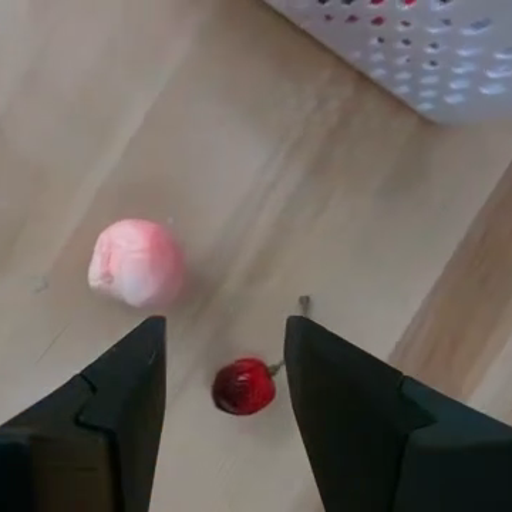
After spinning the image a full circle, would the tupperware near (474, 57) lie right or left of centre? right
Going to the small dark-red cherry near (242, 384) after the tupperware near (474, 57), would the gripper head right or left? left
